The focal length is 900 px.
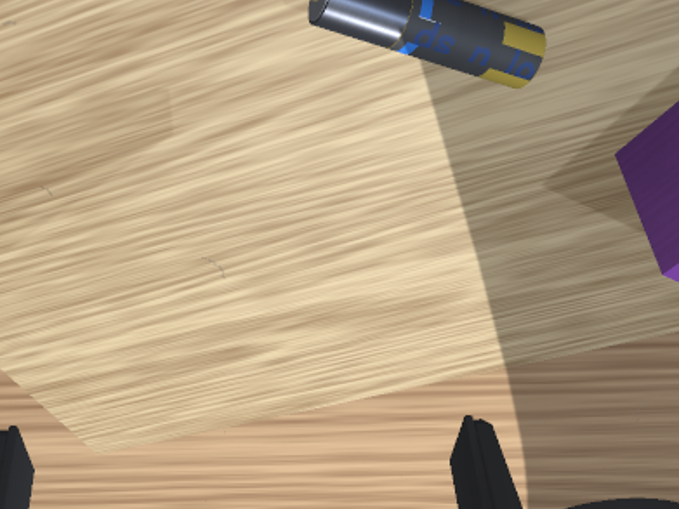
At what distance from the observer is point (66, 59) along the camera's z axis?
7.91 inches

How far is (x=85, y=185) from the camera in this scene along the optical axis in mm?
232

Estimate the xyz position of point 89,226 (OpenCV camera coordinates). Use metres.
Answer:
(-0.069, -0.008, 0.245)

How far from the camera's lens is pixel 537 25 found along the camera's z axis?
0.205 m

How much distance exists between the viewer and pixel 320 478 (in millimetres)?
374

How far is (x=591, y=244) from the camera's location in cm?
26.7

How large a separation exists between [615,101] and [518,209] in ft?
0.135

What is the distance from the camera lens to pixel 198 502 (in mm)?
385

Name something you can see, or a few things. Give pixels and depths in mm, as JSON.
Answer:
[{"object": "battery", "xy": [424, 23], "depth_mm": 186}]

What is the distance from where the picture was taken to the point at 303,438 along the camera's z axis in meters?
0.347

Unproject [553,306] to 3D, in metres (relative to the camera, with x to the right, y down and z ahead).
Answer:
(0.066, 0.016, 0.289)

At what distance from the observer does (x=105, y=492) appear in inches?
14.65
